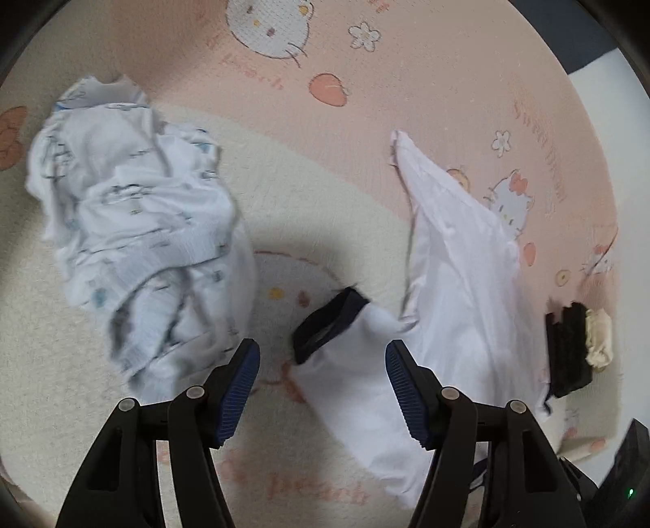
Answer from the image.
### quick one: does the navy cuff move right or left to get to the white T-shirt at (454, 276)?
right

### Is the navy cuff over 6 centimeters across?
no

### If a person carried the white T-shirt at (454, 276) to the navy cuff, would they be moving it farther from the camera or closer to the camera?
closer

